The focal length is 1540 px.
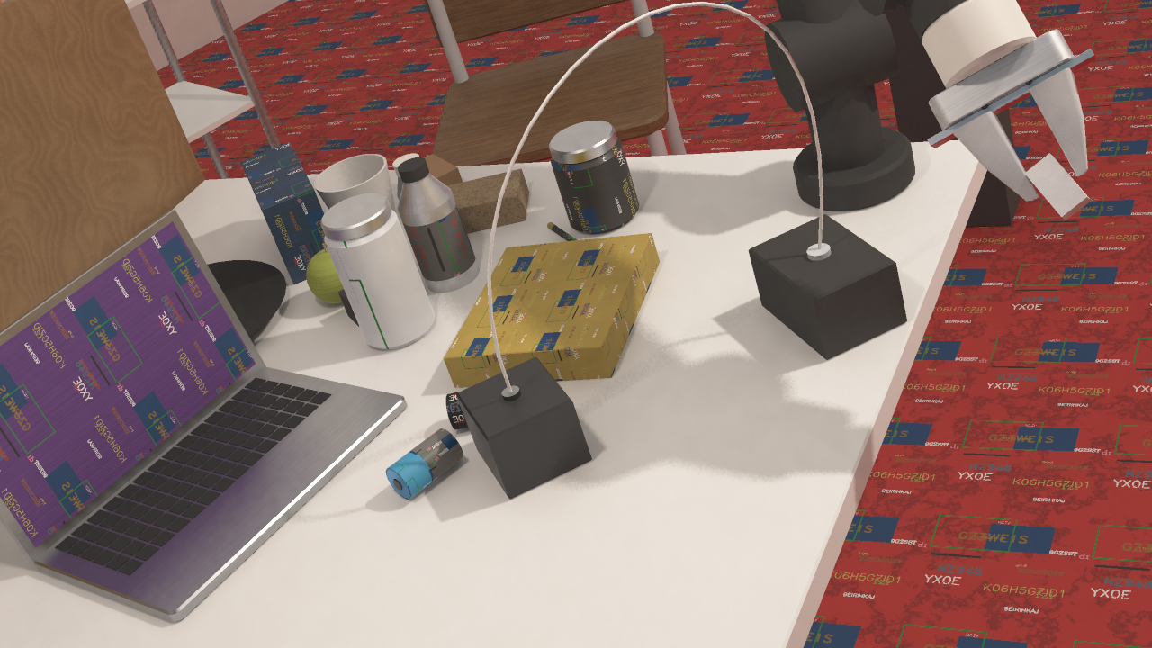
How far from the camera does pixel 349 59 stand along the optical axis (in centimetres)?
475.0

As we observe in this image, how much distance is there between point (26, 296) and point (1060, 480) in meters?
1.485

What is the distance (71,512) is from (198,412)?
0.525 ft

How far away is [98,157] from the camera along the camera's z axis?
1909 mm

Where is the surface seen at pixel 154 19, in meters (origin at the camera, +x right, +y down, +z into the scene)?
(-0.730, -0.527, 2.665)

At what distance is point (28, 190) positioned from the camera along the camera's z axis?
181.1cm

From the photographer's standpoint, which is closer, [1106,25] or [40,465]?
[40,465]

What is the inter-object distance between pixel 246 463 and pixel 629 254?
0.415m

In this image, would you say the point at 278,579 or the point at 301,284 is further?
the point at 301,284

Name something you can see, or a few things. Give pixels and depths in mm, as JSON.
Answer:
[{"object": "block", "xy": [1057, 186], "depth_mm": 1074}]

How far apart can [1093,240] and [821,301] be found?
1697 mm

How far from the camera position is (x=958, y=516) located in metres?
2.305

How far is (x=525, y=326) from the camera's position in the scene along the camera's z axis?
1.442 metres

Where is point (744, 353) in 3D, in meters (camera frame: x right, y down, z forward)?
(0.150, 0.026, 1.370)

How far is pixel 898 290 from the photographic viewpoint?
1321 mm

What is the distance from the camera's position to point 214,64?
5.076 metres

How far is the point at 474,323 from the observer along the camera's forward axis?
147.2cm

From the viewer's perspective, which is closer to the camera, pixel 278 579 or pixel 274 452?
pixel 278 579
